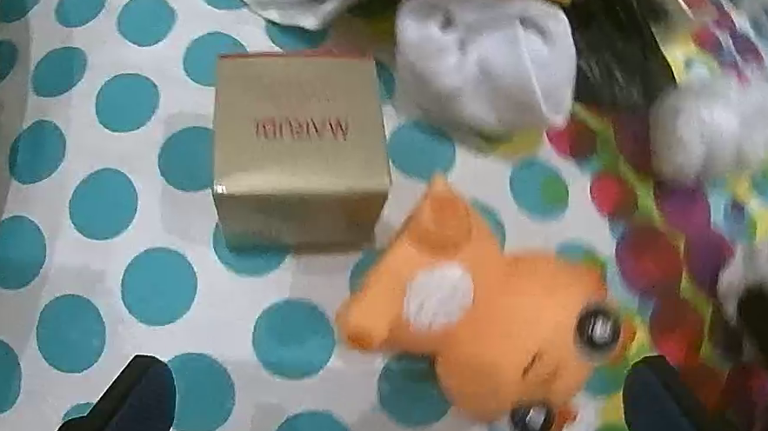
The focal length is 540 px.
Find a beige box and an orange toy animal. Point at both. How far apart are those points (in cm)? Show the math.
Beige box: at (303, 175), depth ≈ 12.7 cm
Orange toy animal: at (515, 331), depth ≈ 12.5 cm
Gap across the image ≈ 6.3 cm
Depth gap = 12.7 - 12.5 = 0.2 cm
Distance = √(gap across the image² + depth gap²) = √(6.3² + 0.2²) = 6.3 cm
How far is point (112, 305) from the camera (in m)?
0.14
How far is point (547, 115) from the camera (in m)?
0.16
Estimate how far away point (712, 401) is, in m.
0.18
